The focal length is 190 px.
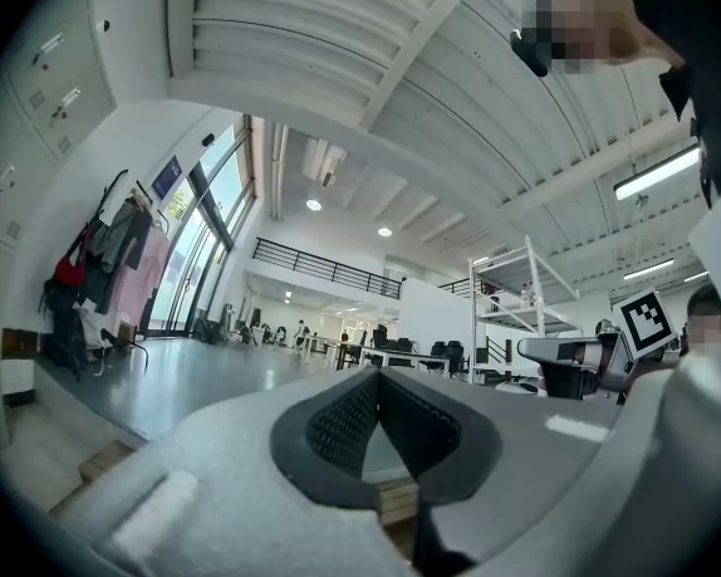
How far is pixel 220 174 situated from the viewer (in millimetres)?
2926

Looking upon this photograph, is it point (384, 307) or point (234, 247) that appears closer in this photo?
point (234, 247)

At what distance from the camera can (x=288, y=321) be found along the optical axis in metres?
7.05

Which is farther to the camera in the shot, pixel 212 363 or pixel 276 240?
pixel 276 240

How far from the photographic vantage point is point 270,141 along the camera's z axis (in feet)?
11.85

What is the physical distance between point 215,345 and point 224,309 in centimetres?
128.2

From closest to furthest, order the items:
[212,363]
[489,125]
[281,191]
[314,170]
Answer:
[489,125], [212,363], [314,170], [281,191]

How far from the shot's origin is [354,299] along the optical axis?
283.52 inches

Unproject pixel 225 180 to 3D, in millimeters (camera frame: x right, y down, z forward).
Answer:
(-2926, -2225, 3231)

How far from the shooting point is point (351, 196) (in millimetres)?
6452

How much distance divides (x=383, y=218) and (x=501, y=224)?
6.13m

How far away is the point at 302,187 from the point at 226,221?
8.819ft

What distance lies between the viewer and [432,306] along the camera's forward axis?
5.95 meters

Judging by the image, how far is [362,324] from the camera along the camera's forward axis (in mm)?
7538

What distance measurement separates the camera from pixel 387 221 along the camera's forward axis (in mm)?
7805

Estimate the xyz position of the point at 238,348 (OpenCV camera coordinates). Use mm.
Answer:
(-3273, 1646, 4587)

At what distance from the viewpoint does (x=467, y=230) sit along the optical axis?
230.82 inches

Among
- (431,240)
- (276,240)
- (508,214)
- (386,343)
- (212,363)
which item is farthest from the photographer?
(431,240)

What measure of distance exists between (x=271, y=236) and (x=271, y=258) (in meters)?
0.78

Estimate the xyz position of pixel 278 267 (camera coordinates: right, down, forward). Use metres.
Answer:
(-2.925, -0.727, 6.465)

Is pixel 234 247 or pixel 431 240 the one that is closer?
pixel 234 247

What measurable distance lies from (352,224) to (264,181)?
3.70m

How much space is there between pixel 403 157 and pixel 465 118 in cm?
64.5
